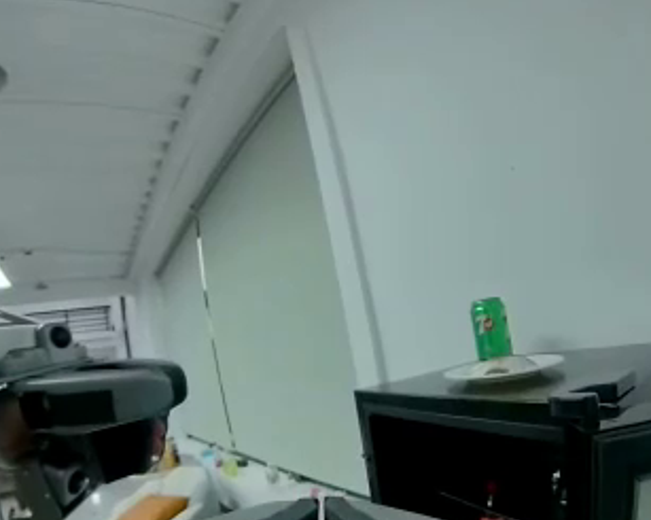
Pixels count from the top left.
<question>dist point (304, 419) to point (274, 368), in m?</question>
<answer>0.34 m</answer>
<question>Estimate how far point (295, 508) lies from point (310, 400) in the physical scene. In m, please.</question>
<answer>1.42 m</answer>
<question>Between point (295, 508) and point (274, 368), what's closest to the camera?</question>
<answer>point (295, 508)</answer>
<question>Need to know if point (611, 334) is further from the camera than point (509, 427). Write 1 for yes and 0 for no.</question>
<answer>1</answer>
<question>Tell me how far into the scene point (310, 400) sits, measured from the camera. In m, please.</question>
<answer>1.38 m</answer>
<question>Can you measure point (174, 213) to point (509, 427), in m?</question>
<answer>3.01 m</answer>
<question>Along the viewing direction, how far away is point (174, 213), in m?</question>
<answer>2.77 m</answer>
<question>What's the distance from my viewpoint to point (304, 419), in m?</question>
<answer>1.42 m</answer>
